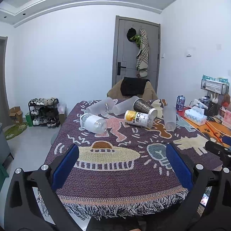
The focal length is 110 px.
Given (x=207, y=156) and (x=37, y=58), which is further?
(x=37, y=58)

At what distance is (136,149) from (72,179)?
22.7 cm

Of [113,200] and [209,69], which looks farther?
[209,69]

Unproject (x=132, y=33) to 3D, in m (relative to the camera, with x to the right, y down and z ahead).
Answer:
(0.284, -1.467, 1.541)

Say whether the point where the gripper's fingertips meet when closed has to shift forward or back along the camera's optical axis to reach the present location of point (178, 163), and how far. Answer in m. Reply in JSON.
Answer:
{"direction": "back", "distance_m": 0.053}

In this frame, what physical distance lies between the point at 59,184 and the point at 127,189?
0.683ft

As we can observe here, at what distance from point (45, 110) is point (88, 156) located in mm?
1902

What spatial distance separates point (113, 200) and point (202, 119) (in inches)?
24.97

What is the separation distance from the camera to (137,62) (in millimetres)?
1787

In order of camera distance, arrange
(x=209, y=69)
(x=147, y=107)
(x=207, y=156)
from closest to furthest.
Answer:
1. (x=207, y=156)
2. (x=147, y=107)
3. (x=209, y=69)

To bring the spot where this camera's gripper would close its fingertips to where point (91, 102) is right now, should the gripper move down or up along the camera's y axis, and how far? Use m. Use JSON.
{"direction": "up", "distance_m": 0.122}

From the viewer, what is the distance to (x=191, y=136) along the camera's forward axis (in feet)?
1.358

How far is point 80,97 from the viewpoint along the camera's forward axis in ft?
6.413

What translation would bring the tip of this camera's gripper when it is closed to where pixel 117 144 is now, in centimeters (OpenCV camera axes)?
(-0.2, 7.0, 25.0)

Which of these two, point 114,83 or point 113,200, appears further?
point 114,83

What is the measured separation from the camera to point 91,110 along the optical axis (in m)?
0.580

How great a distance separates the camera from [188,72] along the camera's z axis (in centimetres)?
111.6

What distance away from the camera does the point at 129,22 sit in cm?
146.5

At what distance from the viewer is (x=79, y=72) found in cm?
177.9

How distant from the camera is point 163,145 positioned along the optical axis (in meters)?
0.373

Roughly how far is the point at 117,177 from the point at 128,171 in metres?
0.036

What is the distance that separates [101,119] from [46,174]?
37.2cm

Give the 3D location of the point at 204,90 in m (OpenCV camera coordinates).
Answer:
(0.978, -0.273, 0.902)

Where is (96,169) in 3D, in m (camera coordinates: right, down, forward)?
(-0.056, 0.150, 0.275)

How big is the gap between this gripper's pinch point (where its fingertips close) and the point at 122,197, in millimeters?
167

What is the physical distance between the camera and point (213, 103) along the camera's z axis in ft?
2.015

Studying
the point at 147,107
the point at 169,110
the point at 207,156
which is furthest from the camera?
the point at 147,107
